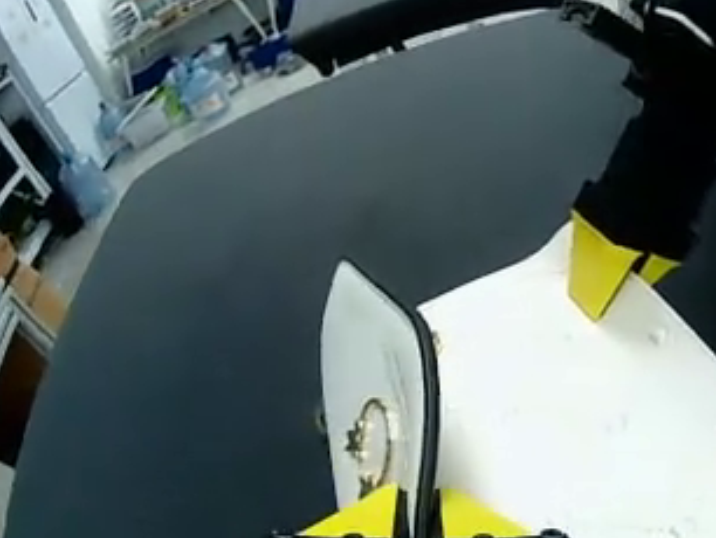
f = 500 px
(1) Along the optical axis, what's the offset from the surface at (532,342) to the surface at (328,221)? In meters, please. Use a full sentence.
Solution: Relative to the surface at (532,342), the surface at (328,221) is further back by 0.21m.
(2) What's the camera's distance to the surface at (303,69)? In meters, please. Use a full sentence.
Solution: The camera sees the surface at (303,69) at a depth of 3.49m.
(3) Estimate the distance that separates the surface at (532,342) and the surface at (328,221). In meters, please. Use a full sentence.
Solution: A string stretched from the surface at (532,342) to the surface at (328,221) would measure 0.24m.
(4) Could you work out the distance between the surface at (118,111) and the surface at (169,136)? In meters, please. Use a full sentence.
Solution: The distance from the surface at (118,111) to the surface at (169,136) is 0.79m.
